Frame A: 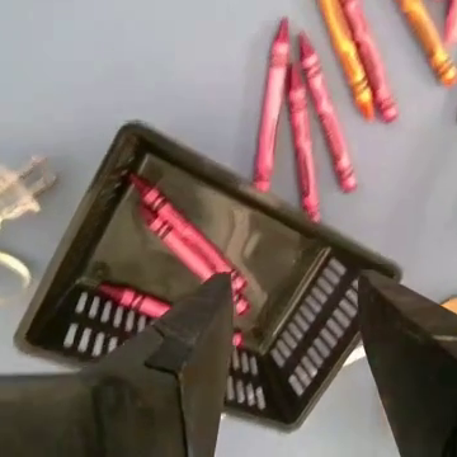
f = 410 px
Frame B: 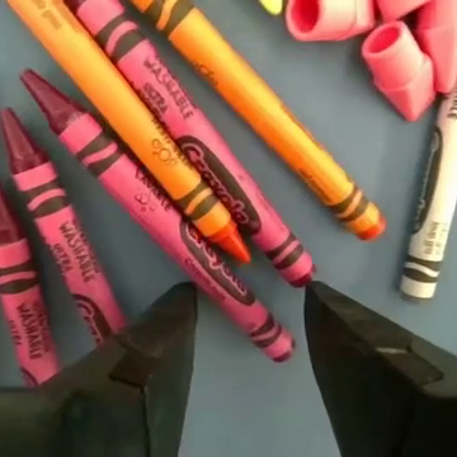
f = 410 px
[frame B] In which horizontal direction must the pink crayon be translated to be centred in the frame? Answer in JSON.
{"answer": "right"}
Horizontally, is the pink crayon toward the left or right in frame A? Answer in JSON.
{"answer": "right"}
